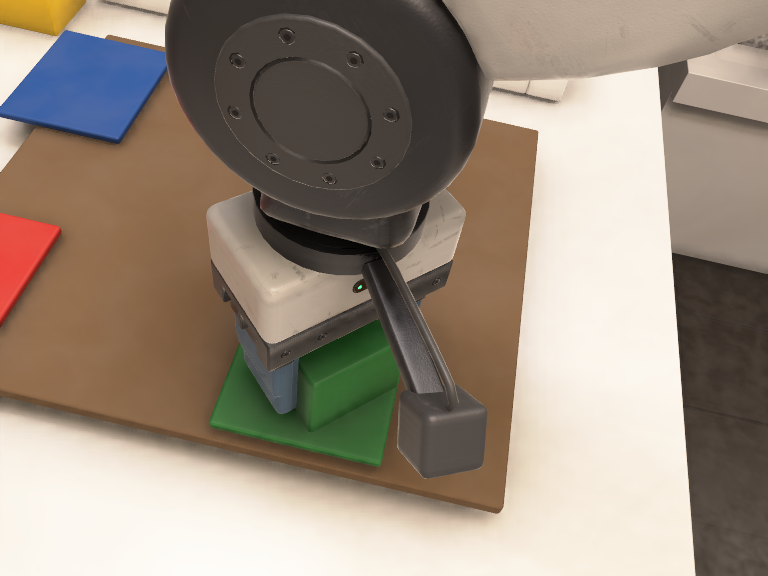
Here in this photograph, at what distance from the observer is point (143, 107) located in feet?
1.641

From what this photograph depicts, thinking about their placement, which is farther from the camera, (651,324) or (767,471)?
(767,471)

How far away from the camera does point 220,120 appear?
0.204m

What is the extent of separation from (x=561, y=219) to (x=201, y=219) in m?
0.255

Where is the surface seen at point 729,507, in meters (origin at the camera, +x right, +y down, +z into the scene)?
(0.660, 0.419, 1.353)

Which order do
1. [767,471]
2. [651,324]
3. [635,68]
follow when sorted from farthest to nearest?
[767,471] → [651,324] → [635,68]

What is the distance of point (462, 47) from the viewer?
0.562 ft

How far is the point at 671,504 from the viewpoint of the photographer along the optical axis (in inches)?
15.52

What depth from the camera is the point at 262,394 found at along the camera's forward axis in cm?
36.9

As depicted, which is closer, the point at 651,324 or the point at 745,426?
the point at 651,324

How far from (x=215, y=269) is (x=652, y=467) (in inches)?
10.72

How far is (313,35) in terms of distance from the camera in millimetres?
172

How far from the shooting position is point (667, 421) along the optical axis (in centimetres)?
42.6

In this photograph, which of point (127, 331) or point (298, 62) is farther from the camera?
point (127, 331)

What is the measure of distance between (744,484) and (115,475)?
1.355 meters

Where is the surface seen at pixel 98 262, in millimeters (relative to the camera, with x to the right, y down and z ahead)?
(-168, -15, 416)

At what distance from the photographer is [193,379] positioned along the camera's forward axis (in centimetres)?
37.8

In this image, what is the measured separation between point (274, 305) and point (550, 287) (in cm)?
26.6

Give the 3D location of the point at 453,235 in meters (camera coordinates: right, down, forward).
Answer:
(0.030, -0.022, 0.301)

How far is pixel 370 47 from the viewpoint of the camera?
0.564ft

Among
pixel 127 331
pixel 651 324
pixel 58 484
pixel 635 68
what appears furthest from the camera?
pixel 651 324

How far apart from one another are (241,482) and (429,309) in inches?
5.72

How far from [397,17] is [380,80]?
0.68 inches
